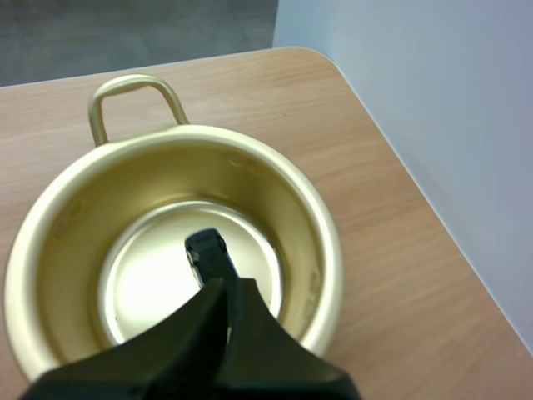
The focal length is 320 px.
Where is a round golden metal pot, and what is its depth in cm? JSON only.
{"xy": [98, 270], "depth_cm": 20.2}
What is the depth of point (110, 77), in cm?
30.7
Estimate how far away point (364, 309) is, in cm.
23.7
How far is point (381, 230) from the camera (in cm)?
27.0
